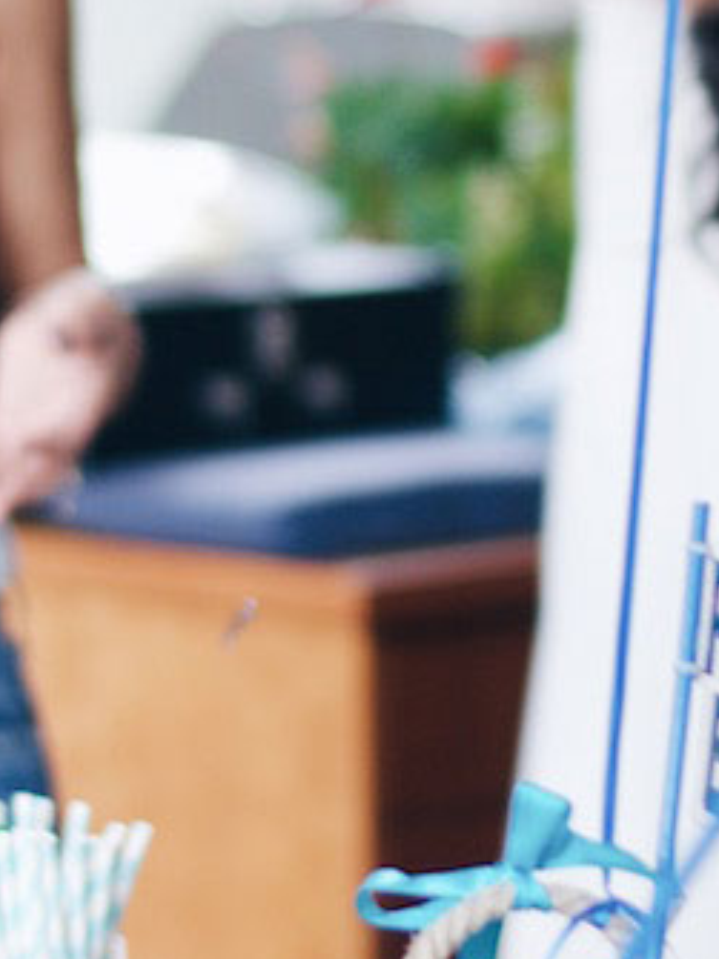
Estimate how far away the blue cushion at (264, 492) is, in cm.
428.7
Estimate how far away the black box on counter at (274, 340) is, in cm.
452.1
